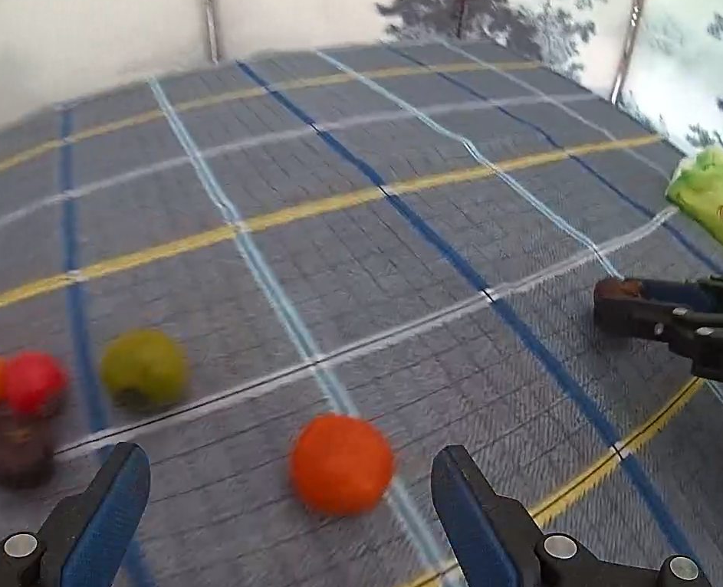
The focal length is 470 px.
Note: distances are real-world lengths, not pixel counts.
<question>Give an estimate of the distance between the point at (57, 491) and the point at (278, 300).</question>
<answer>roughly 0.143 m</answer>
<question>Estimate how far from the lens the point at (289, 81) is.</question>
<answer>roughly 0.462 m</answer>
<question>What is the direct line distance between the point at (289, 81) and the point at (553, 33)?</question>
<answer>roughly 0.766 m</answer>
